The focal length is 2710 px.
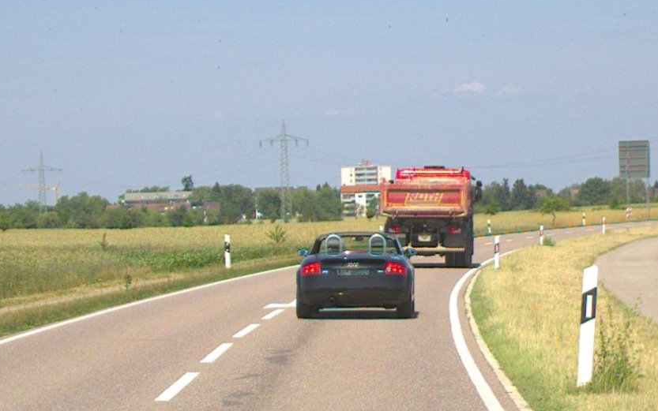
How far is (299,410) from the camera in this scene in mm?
21036

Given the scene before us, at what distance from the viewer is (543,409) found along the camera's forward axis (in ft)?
70.9

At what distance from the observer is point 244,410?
21.1 meters

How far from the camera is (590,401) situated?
2107 centimetres

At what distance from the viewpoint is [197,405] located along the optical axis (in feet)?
71.1

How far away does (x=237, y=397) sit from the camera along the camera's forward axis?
22790 mm

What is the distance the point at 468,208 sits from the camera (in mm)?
78247
